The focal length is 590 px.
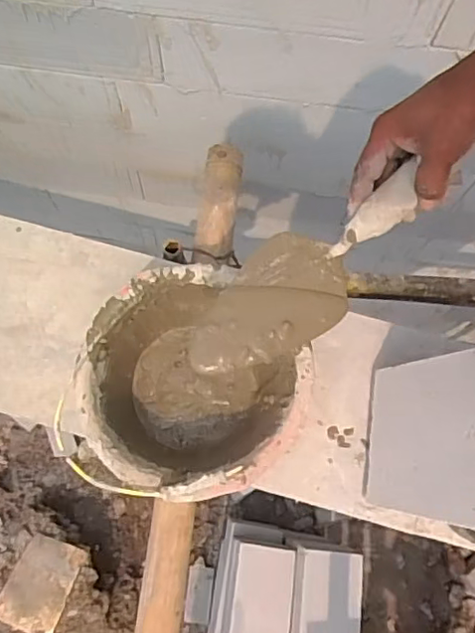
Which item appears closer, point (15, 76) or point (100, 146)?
point (15, 76)

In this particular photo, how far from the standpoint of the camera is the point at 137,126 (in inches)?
56.82

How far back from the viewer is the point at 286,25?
1.035 meters

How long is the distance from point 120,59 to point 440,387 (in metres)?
0.919

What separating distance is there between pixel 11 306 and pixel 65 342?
108 millimetres

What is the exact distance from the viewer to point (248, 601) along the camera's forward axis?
2096 mm

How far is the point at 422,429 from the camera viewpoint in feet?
2.610

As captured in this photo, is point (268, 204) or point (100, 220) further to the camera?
point (100, 220)

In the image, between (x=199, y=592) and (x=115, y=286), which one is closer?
(x=115, y=286)

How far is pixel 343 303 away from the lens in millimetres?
507

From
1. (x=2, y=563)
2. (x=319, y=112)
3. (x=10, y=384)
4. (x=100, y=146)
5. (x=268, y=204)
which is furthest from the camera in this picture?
(x=2, y=563)

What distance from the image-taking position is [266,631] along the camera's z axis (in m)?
2.089

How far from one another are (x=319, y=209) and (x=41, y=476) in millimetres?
1798

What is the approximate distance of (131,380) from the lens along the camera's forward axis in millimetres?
947

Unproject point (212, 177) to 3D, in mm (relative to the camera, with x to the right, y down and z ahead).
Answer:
(-51, -280, 1161)

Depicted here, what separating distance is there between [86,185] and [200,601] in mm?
1920

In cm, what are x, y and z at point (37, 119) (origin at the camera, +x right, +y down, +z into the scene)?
(-51.9, -51.0, 147.3)

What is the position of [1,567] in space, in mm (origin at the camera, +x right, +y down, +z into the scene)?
(-918, 971, 2322)

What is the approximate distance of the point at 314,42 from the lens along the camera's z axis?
1067mm

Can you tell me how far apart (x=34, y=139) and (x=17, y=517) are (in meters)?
1.615

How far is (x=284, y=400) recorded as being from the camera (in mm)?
783

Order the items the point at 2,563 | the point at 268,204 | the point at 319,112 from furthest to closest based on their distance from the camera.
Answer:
1. the point at 2,563
2. the point at 268,204
3. the point at 319,112

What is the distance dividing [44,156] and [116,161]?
0.222 m
